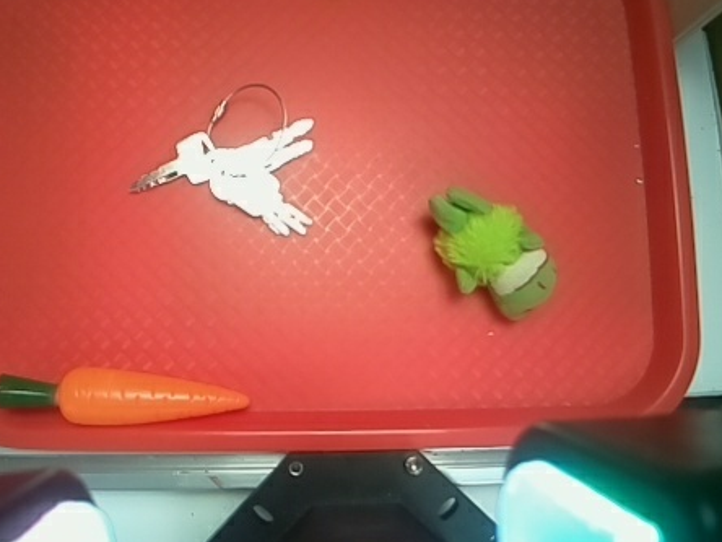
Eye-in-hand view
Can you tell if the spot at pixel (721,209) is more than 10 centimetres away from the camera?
Yes.

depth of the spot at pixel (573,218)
30.5 centimetres.

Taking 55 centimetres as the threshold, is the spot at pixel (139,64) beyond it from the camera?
No.

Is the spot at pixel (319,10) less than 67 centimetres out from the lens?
Yes.

